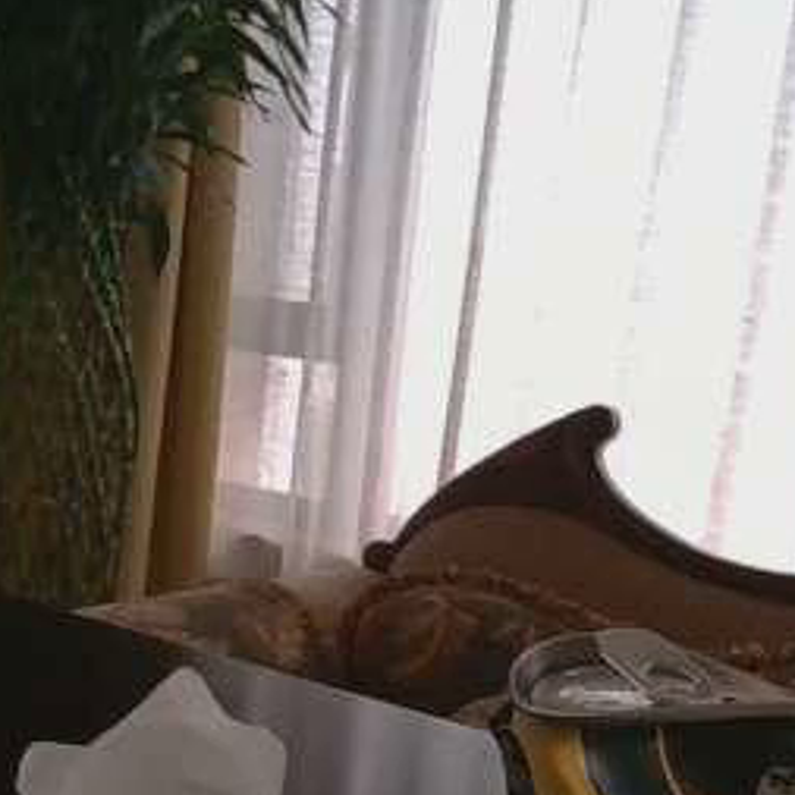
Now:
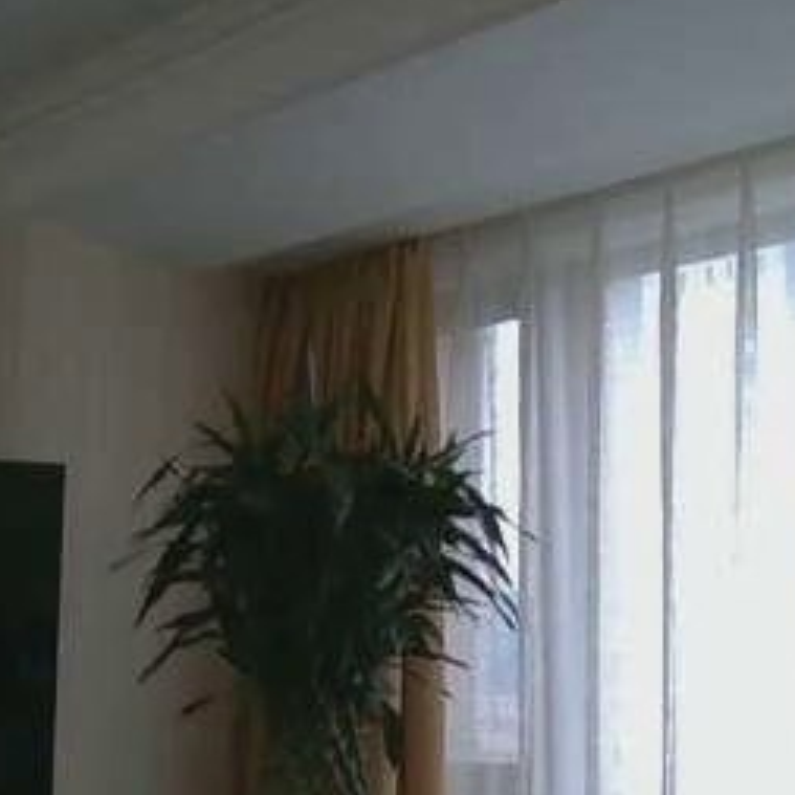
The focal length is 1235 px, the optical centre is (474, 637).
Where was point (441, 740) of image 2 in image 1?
[224, 261]
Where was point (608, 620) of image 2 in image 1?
[422, 143]
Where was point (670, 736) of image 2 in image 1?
[474, 283]
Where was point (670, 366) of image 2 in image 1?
out of view
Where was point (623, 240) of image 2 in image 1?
out of view
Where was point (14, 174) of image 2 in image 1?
out of view
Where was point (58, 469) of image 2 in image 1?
out of view
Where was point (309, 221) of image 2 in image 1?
out of view
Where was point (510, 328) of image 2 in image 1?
out of view
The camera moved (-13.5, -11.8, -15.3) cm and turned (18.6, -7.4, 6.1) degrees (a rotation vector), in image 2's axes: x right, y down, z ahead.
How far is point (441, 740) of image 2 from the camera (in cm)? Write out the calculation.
In image 1: (224, 261)
Lens distortion: small
Corrected for the turn = (224, 261) rotated by (-18.6, 7.4, -6.1) degrees = (379, 694)
Parallax in x = 379 - 441 = -62 px
Pixels from centre = 379 - 474 = -95 px
Depth = (focal length × move right - pixels from centre × move ahead) / parallax = (1235 × (-13.5) - (-95) × (-15.3)) / (-62) = (-16672.5 - 1453.5) / (-62) = -18126 / (-62) = 292.4 cm
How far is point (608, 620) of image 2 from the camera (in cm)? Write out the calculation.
In image 1: (422, 143)
Lens distortion: small
Corrected for the turn = (422, 143) rotated by (-18.6, 7.4, -6.1) degrees = (553, 567)
Parallax in x = 553 - 608 = -55 px
Pixels from centre = 553 - 474 = 79 px
Depth = (focal length × move right - pixels from centre × move ahead) / parallax = (1235 × (-13.5) - 79 × (-15.3)) / (-55) = (-16672.5 - (-1208.7)) / (-55) = -15463.8 / (-55) = 281.2 cm
